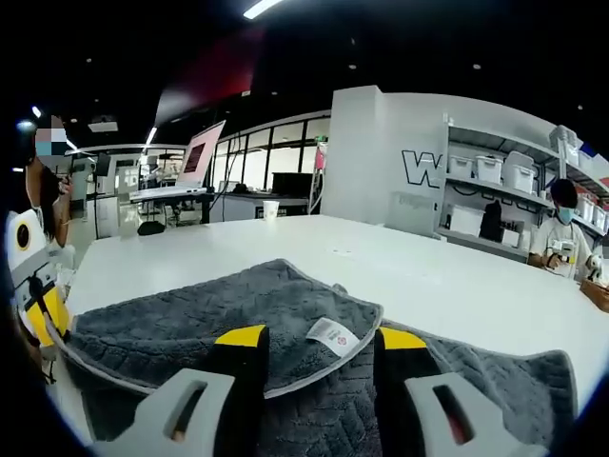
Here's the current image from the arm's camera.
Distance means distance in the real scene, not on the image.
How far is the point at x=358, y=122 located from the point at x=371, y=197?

108.4 cm

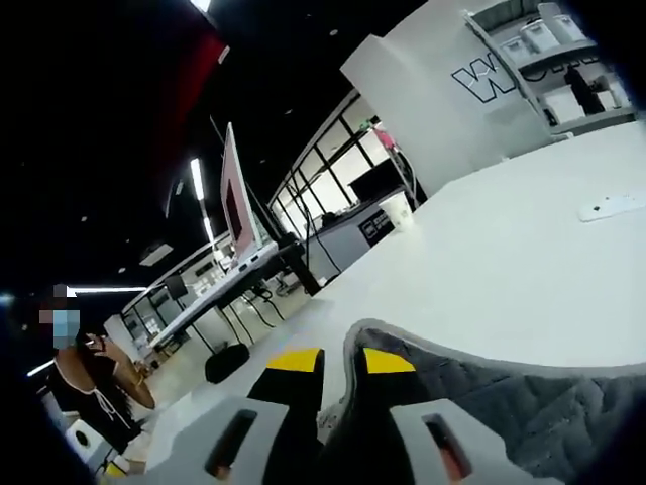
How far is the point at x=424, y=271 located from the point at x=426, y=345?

14.1 cm

